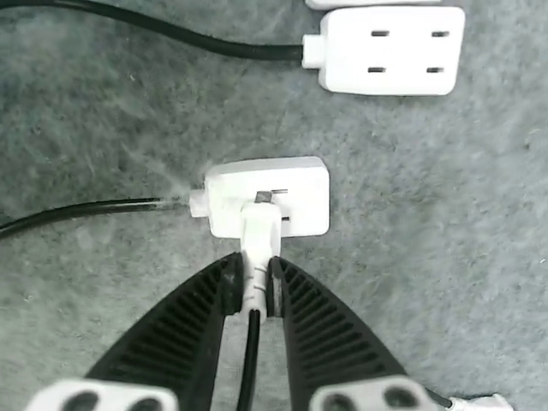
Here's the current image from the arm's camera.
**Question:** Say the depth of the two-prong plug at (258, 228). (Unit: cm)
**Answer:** Maybe 13.8 cm.

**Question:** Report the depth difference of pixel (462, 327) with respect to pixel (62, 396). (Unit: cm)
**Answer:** Pixel (462, 327) is 14.8 cm farther back.

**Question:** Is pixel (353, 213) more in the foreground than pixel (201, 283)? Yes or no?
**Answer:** no

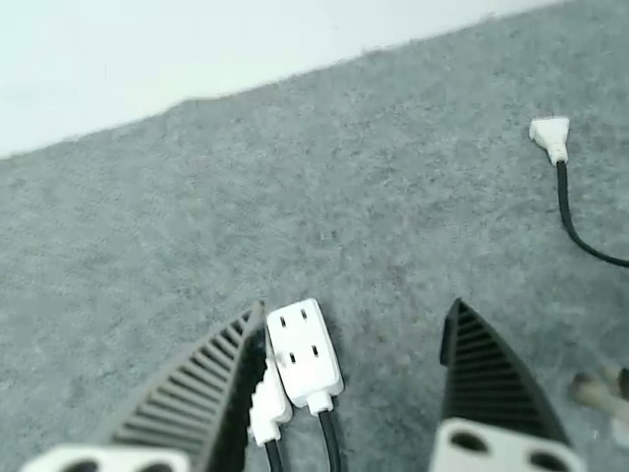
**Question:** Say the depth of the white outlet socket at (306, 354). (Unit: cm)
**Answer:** Maybe 22.2 cm.

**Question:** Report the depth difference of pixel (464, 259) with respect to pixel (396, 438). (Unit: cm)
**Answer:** Pixel (464, 259) is 5.5 cm farther back.

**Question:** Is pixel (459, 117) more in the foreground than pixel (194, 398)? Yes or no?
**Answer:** no

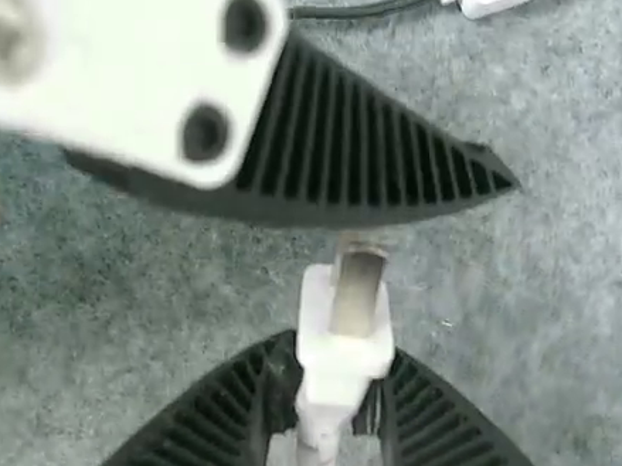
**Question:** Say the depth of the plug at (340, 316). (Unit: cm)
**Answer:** Maybe 10.9 cm.

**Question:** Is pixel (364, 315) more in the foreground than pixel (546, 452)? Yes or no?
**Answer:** yes

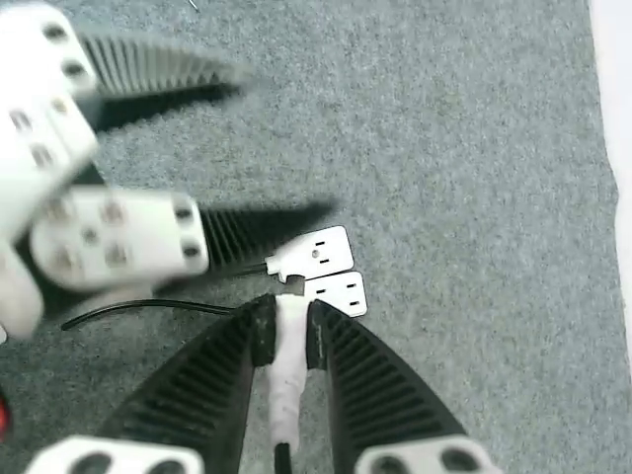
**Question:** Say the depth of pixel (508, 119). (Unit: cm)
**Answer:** Maybe 38.9 cm.

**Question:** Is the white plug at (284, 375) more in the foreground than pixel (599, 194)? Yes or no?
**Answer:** yes

